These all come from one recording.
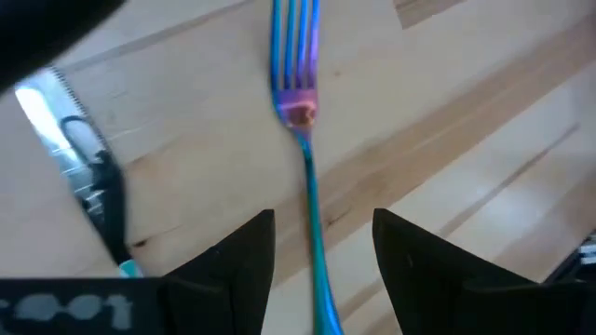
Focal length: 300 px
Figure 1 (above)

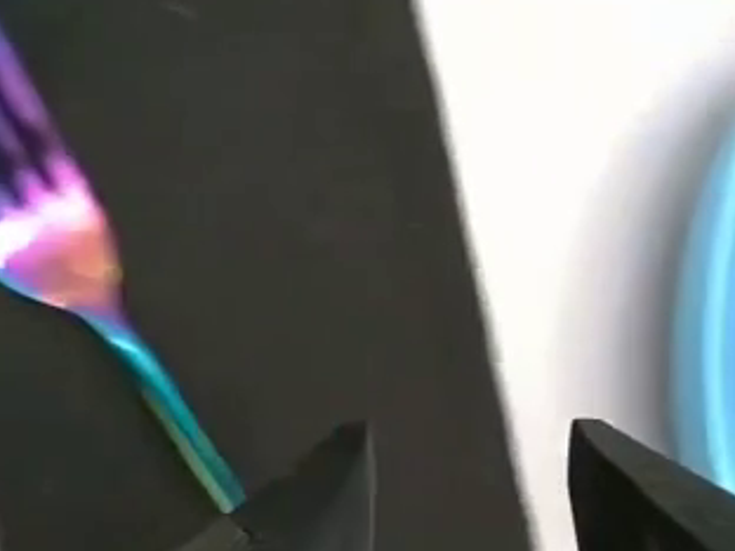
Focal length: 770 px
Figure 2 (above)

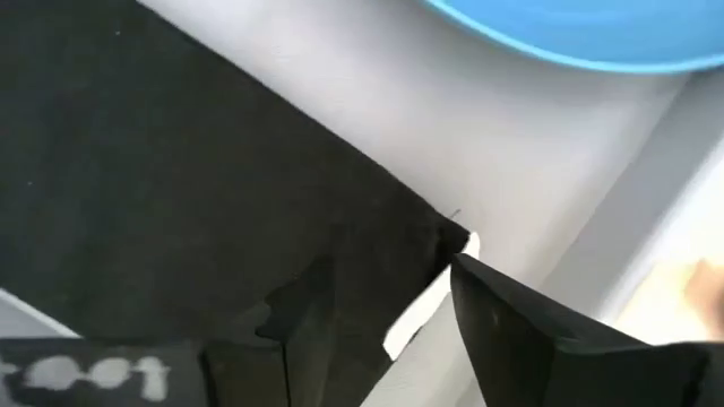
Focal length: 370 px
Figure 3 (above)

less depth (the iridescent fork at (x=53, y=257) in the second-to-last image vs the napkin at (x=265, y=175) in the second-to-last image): The iridescent fork.
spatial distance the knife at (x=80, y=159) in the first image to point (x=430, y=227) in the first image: 19.8 centimetres.
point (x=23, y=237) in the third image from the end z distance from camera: 11.9 centimetres.
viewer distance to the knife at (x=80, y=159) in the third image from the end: 12.4 centimetres.
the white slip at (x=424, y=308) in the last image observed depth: 13.2 centimetres.
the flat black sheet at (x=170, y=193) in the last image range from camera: 14.1 centimetres.
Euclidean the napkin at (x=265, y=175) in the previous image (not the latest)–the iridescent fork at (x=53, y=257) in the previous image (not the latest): 4.8 centimetres.
